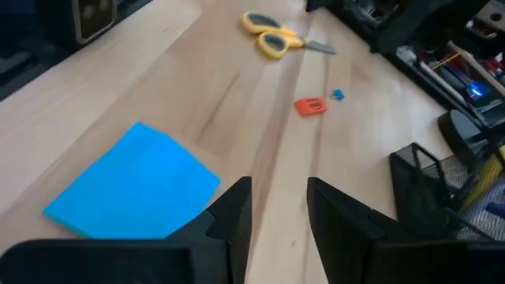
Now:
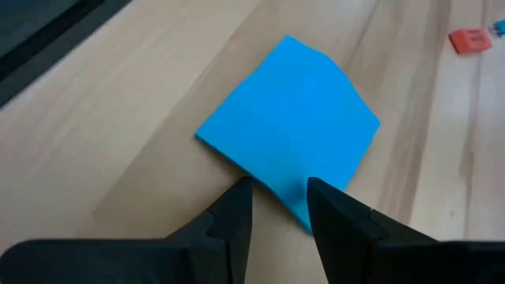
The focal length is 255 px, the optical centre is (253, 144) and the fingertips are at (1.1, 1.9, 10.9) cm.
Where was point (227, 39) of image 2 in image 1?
[85, 130]
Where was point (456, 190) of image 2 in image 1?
[297, 223]
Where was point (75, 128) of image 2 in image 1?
out of view
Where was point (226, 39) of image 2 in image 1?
[84, 130]
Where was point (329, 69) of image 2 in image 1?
[172, 145]
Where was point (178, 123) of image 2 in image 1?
[27, 205]
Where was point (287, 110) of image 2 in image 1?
[133, 181]
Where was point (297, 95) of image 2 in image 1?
[143, 168]
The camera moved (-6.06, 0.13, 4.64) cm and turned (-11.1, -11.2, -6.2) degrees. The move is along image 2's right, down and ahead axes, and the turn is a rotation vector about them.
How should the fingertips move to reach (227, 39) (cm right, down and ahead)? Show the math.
Match in image 1: (85, 130)
Lens distortion: small
Corrected for the turn = (85, 130) rotated by (11.1, 11.2, 6.2) degrees = (150, 69)
Shift in x = 150 - 227 = -77 px
Pixels from centre = 150 - 253 = -103 px
Depth = (focal length * move right - pixels from centre * move ahead) / shift = (255 * (-6.06) - (-103) * 4.64) / (-77) = (-1545.3 - (-477.92)) / (-77) = -1067.38 / (-77) = 13.9 cm
Right of the camera = (x - centre x) * depth / focal length = (227 - 253) * 13.9 / 255 = -1.4 cm
Down from the camera = (y - centre y) * depth / focal length = (39 - 144) * 13.9 / 255 = -5.7 cm
Offset = (right, down, depth) - fingertips = (-1.4, -5.7, 13.9) - (1.1, 1.9, 10.9) = (-2.5, -7.6, 3.0) cm
If I closed now, would that point be between the fingertips? no
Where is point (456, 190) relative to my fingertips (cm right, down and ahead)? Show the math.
Match in image 1: (297, 223)
Lens distortion: small
Corrected for the turn = (297, 223) rotated by (11.1, 11.2, 6.2) degrees = (341, 181)
Shift in x = 341 - 456 = -115 px
Pixels from centre = 341 - 253 = 88 px
Depth = (focal length * move right - pixels from centre * move ahead) / shift = (255 * (-6.06) - 88 * 4.64) / (-115) = (-1545.3 - 408.32) / (-115) = -1953.62 / (-115) = 17.0 cm
Right of the camera ~ 13.8 cm
Down from the camera ~ 3.1 cm
Offset = (right, down, depth) - fingertips = (13.8, 3.1, 17.0) - (1.1, 1.9, 10.9) = (12.7, 1.2, 6.1) cm
If I closed now, would that point be between the fingertips? no
